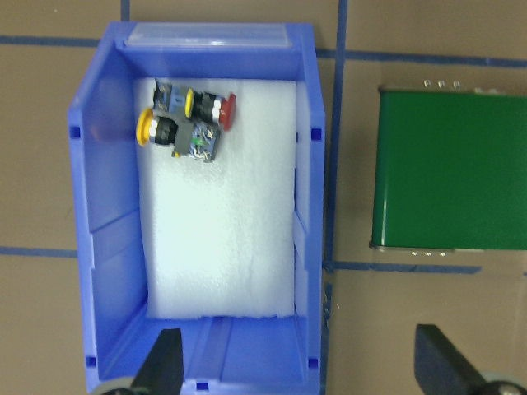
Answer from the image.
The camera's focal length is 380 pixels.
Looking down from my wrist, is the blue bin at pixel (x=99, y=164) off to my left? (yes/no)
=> yes
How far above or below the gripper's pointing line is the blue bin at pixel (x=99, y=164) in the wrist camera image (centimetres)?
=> 7 up
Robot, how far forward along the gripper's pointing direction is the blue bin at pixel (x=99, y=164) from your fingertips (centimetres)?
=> 17
